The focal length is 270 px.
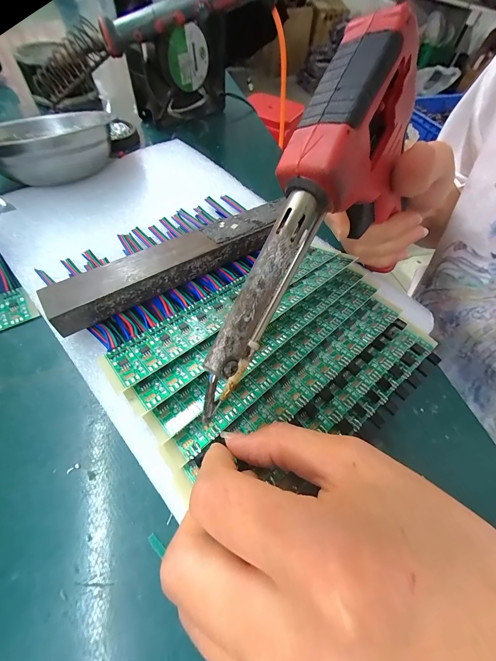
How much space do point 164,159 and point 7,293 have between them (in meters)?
0.193

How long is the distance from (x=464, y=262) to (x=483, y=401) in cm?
10.3

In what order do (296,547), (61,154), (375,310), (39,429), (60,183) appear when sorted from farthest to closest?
(60,183)
(61,154)
(375,310)
(39,429)
(296,547)

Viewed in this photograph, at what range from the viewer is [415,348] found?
0.561 ft

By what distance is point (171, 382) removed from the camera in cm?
13.4

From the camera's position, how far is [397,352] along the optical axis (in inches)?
6.61

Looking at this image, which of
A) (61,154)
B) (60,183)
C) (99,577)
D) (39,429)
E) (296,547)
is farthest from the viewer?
(60,183)

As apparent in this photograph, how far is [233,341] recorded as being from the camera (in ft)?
0.360

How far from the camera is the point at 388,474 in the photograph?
0.290 feet

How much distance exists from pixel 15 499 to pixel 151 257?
0.142 metres

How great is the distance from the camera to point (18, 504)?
0.127m

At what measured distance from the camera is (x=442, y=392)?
6.93 inches

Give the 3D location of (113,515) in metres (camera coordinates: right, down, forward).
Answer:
(-0.063, 0.087, 0.128)

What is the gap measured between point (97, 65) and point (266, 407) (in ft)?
1.288

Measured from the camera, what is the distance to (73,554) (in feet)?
0.392

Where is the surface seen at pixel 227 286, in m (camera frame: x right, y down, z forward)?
(-0.013, -0.029, 0.179)

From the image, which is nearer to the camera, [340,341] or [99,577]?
[99,577]

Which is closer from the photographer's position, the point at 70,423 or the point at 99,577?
the point at 99,577

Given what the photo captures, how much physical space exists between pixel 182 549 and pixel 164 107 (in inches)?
17.44

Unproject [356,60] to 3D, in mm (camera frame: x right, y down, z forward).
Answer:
(44, -110, 111)

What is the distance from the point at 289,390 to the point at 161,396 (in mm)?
66

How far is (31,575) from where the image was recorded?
115mm
